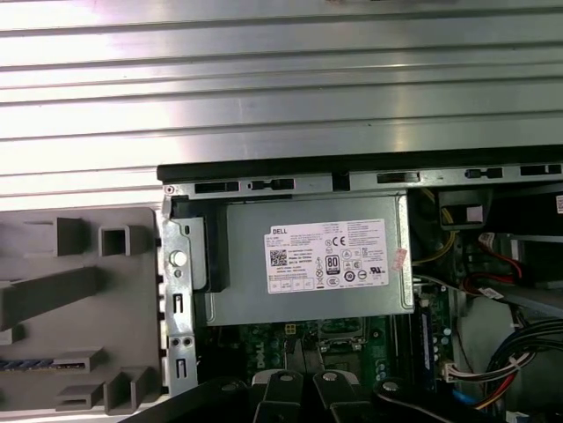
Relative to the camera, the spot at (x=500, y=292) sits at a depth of 288 mm.
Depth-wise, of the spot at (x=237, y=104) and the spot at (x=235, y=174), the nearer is the spot at (x=235, y=174).
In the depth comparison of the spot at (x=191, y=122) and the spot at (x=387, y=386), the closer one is the spot at (x=387, y=386).
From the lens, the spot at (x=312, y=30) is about 388 mm away.
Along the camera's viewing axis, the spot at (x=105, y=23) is 384 mm out.
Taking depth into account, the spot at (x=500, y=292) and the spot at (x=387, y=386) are 244 mm apart.
